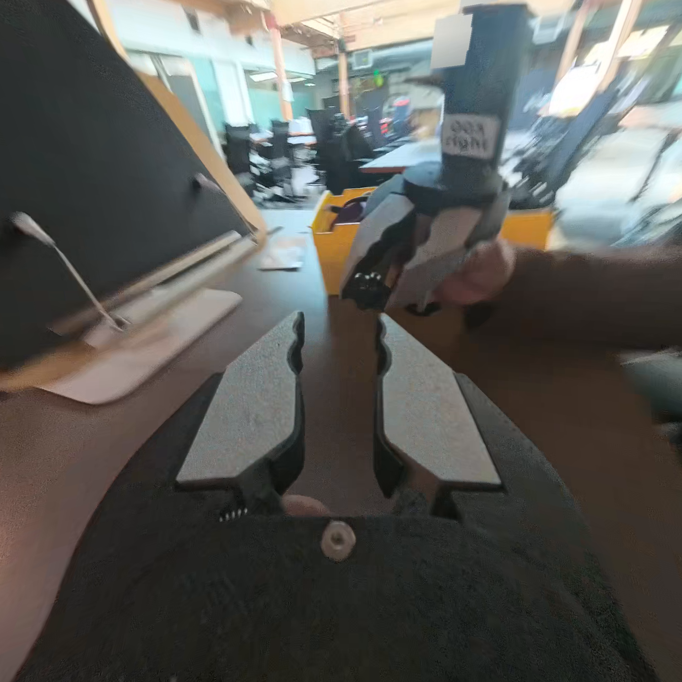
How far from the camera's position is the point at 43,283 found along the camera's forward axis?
0.201 metres

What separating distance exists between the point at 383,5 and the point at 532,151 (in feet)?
16.308

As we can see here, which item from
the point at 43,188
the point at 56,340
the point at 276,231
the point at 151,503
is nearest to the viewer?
the point at 151,503

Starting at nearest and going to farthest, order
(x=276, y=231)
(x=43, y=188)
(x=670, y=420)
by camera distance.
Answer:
(x=43, y=188) < (x=670, y=420) < (x=276, y=231)

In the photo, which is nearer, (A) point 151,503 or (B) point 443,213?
(A) point 151,503

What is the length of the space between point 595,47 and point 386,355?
6.889 m

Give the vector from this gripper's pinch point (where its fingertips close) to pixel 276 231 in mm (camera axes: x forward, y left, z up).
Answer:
(532, 153, 248)

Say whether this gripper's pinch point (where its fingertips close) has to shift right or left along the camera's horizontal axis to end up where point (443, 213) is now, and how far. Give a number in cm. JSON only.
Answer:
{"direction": "right", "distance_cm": 6.9}

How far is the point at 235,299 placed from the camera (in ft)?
1.372

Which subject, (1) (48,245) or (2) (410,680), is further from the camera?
(1) (48,245)

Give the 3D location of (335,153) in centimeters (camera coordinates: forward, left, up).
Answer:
(192.5, 3.5, 126.3)

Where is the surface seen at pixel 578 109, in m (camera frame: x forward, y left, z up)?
(4.055, -3.370, 3.280)

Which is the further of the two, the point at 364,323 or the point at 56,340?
the point at 364,323

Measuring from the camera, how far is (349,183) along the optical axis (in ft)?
6.404

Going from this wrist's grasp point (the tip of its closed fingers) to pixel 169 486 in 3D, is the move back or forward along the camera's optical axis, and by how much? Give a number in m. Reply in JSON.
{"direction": "back", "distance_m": 0.091}

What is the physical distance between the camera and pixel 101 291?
227 millimetres

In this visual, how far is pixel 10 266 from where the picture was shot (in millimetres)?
191

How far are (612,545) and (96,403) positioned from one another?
1.338ft

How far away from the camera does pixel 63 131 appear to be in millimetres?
243

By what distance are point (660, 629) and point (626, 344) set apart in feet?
0.782

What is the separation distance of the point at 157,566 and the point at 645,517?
10.16 inches

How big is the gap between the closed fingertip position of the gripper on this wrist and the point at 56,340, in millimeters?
201

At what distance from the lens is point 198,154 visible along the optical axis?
1.148ft

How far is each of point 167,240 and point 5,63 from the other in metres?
0.163

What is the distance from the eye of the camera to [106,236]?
0.792 ft

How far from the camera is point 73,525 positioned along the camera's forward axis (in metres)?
0.189

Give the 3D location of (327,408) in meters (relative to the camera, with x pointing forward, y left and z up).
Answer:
(0.254, 0.012, -0.060)
